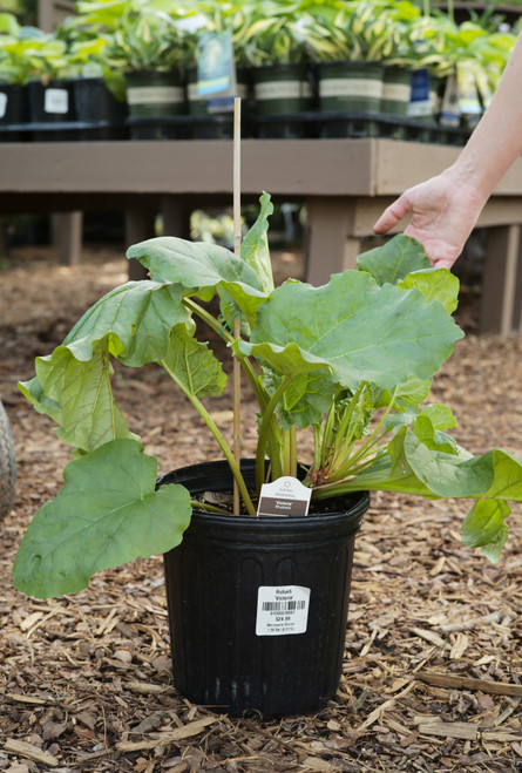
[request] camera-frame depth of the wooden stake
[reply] 1.54 m
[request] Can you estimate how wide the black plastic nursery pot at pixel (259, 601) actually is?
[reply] 0.20 m
